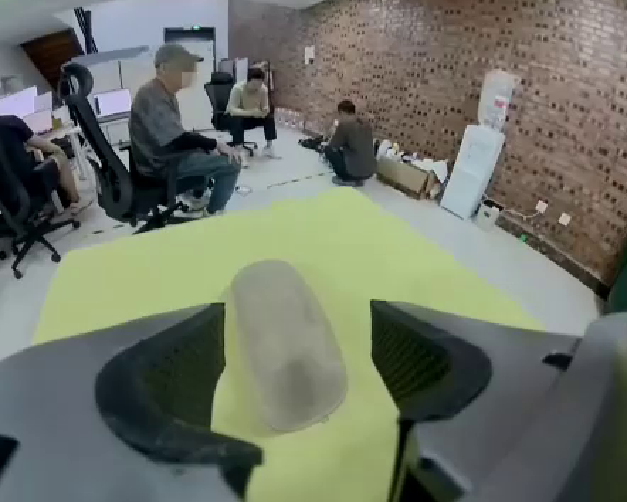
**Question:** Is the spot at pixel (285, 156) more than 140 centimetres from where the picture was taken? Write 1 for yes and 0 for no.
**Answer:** 1

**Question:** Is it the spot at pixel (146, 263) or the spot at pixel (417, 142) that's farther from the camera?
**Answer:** The spot at pixel (417, 142).

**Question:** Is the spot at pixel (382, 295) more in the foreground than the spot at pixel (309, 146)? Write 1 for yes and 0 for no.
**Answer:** 1

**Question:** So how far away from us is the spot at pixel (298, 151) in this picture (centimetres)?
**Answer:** 285 centimetres.

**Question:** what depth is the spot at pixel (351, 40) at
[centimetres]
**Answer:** 209 centimetres.

